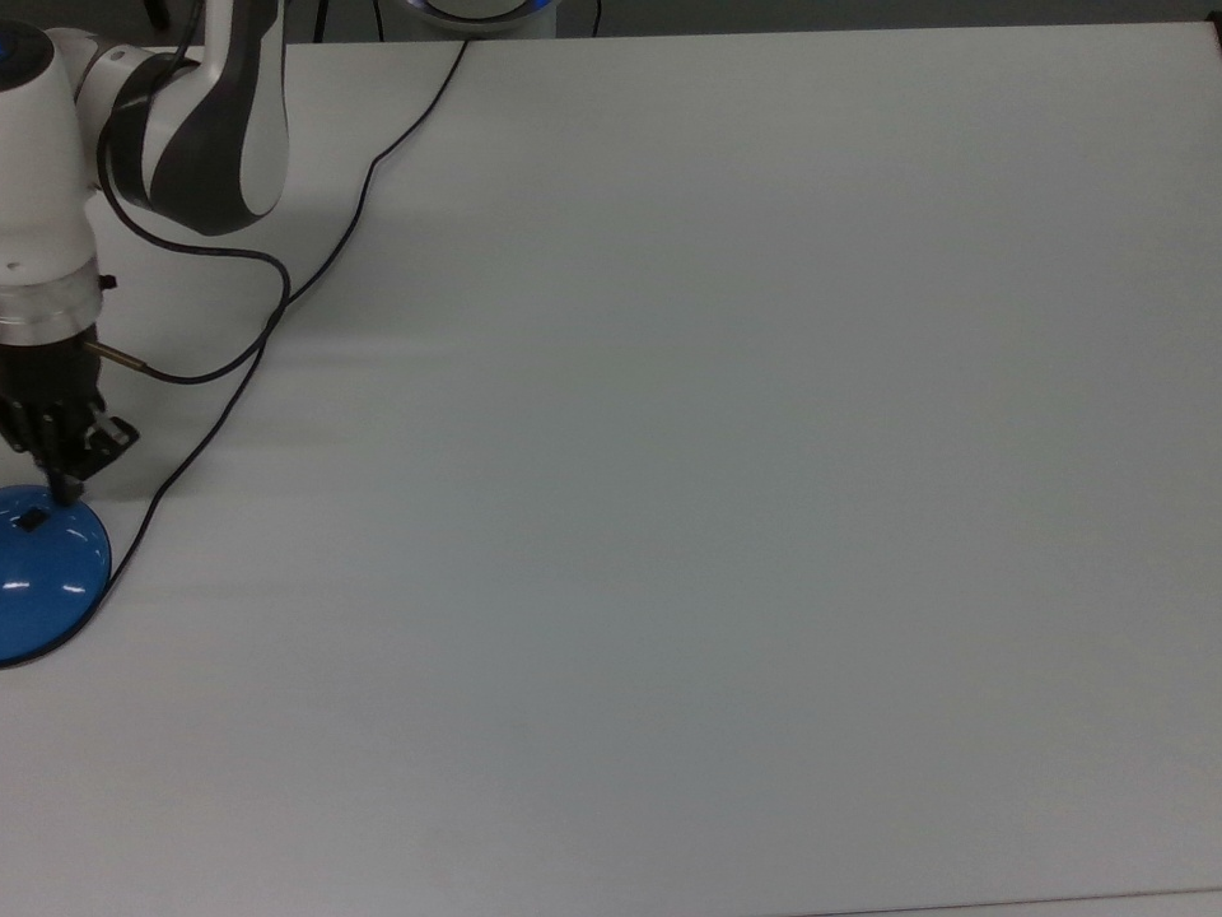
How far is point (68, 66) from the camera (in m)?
0.665
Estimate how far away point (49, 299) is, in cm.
69.2
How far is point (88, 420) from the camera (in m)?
0.778
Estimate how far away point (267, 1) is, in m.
0.683
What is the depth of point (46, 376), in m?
0.737
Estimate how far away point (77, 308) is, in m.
0.711
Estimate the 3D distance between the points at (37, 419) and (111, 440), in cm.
5.6
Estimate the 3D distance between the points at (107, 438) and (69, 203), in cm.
18.9
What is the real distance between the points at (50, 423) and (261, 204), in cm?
21.9
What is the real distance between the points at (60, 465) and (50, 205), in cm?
23.5
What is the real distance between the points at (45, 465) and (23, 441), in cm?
2.5
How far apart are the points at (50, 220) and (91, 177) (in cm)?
6.6
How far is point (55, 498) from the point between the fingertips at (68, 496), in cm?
1.2
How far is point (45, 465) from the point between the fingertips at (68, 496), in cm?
4.5
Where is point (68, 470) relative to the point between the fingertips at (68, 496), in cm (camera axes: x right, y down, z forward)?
1.7, -2.0, -3.8
